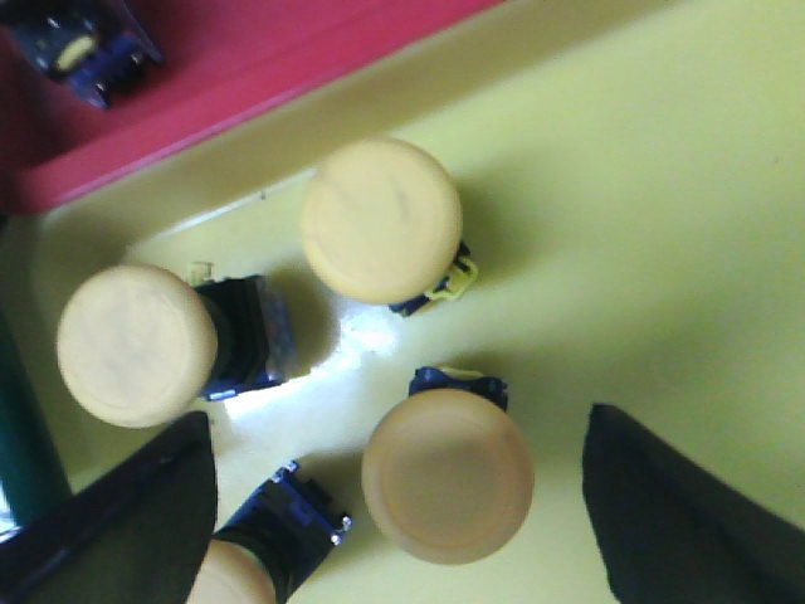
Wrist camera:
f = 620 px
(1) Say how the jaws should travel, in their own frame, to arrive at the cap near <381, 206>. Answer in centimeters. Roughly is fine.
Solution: left by 1 centimeter, up by 4 centimeters and forward by 4 centimeters
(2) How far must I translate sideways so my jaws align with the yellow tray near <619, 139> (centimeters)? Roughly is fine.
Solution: right by 7 centimeters
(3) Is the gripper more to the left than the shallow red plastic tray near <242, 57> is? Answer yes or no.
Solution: no
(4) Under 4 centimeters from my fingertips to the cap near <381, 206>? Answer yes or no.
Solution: no
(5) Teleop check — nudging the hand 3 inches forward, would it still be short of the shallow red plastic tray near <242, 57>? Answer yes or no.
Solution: yes
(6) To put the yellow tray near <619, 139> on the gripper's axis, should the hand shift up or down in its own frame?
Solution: up
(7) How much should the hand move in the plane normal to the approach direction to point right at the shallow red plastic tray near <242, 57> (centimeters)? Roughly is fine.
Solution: left by 6 centimeters and up by 7 centimeters
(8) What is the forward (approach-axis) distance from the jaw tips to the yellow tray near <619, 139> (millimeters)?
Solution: about 119 millimeters
